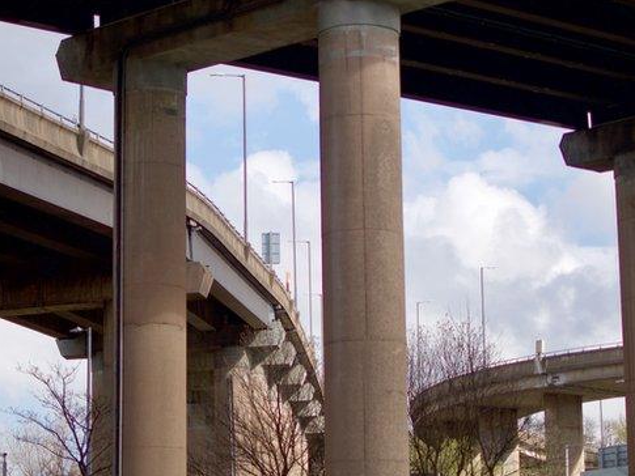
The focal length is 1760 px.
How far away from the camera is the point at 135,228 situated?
33.7m

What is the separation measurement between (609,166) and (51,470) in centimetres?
3652

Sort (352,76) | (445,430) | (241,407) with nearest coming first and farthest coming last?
(352,76), (445,430), (241,407)

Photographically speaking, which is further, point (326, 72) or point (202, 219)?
point (202, 219)

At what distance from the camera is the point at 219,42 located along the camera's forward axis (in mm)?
33743

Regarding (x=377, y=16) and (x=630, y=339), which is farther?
(x=630, y=339)

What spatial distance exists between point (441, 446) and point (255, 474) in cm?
704

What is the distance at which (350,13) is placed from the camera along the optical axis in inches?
1226

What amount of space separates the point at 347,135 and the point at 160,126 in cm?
545

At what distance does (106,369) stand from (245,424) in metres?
10.1

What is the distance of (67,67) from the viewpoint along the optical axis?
36.3m

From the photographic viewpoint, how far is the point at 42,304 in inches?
2448

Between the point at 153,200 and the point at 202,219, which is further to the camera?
the point at 202,219

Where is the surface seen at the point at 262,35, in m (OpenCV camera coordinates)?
(-1.05, -3.85, 33.40)

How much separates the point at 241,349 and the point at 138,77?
41975mm

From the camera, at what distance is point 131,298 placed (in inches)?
1318

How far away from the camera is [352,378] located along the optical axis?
29688 millimetres

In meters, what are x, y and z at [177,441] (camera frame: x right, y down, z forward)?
(-2.63, 3.83, 33.06)

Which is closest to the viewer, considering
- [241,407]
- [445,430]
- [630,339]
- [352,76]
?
[352,76]

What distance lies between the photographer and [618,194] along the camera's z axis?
143ft

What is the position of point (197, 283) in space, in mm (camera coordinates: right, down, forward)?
(-3987, 1496, 58180)

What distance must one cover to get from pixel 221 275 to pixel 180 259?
1281 inches

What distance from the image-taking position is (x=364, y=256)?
30022mm
